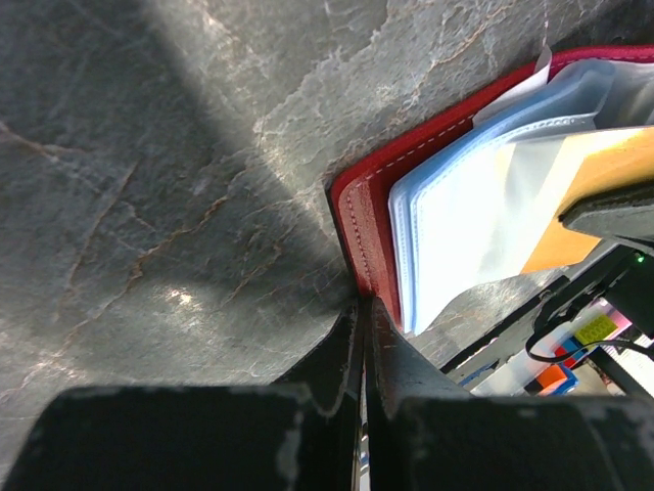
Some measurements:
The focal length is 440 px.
[request] Please report the distance between the lens and the spot at [504, 186]. Give it in centimetres. A rough figure will do.
[reply] 12cm.
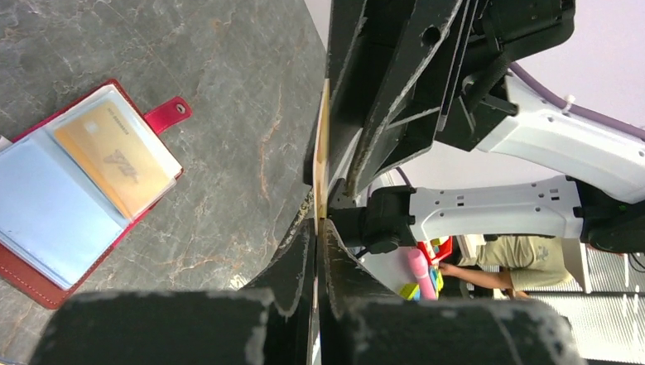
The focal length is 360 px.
[request] Please report the distance between the lens and the spot at [3, 204]. Give it in centimetres. A rough figure will do.
[reply] 23cm.
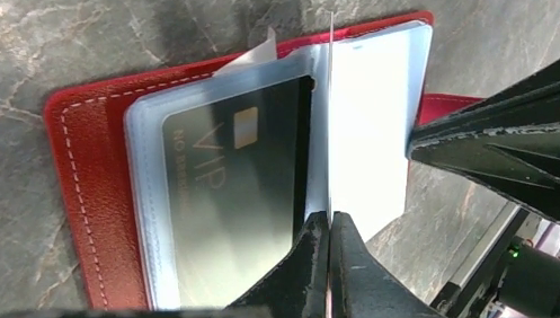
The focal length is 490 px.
[request] Please report the distance between the lens and the spot at [541, 262]. Give it in centimetres. A rough figure will do.
[reply] 42cm.
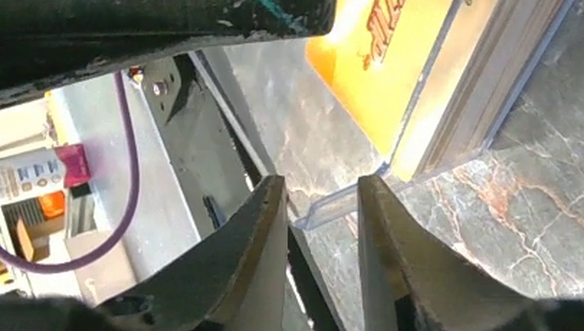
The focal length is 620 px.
[request] Please report the distance between the lens and the spot at [72, 26]. Give it in centimetres. A rough figure will do.
[reply] 12cm.
